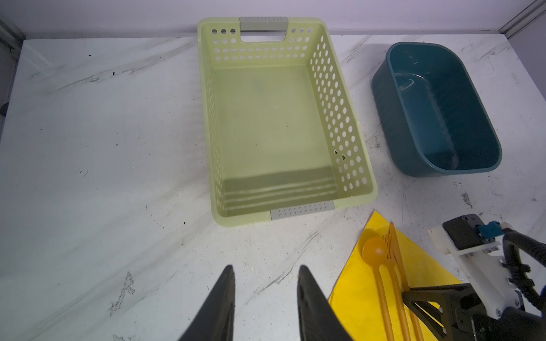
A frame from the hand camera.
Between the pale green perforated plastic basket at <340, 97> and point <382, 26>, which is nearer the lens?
The pale green perforated plastic basket at <340, 97>

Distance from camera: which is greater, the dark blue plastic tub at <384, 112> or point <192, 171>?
The dark blue plastic tub at <384, 112>

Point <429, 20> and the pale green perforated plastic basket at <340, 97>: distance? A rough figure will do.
Approx. 43 centimetres

